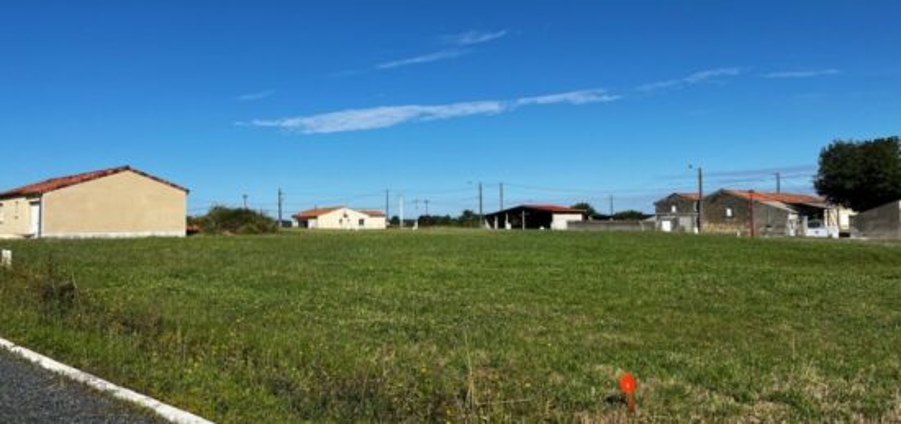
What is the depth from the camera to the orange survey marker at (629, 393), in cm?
612.5
